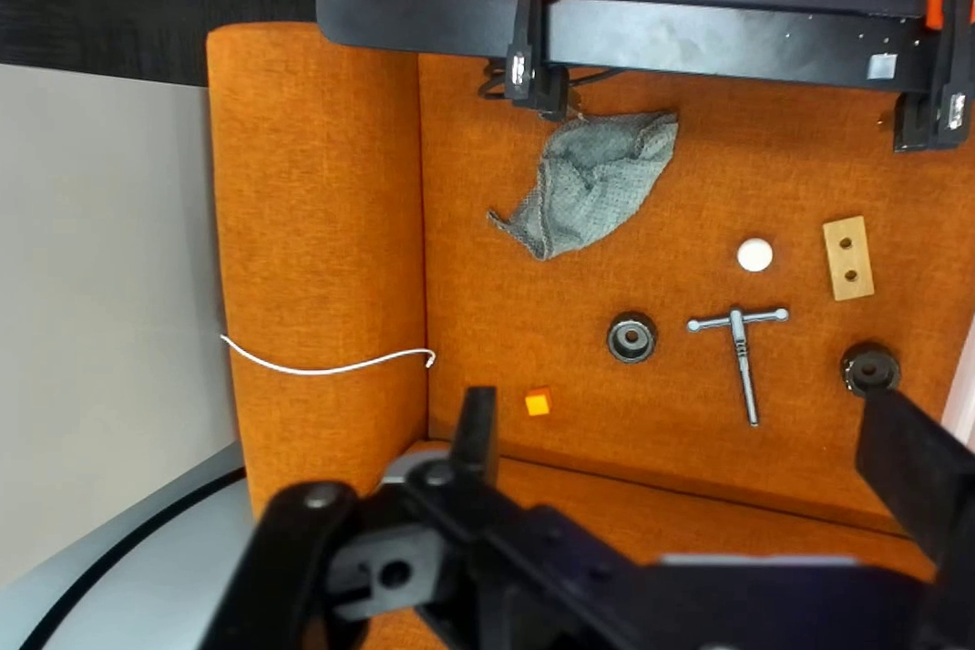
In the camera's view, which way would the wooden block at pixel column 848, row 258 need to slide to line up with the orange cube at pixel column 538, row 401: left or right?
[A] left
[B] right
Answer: A
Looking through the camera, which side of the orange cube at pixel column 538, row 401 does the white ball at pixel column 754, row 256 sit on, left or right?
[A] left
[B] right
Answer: B
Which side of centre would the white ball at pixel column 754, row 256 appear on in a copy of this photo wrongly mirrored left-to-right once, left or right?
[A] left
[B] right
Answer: A
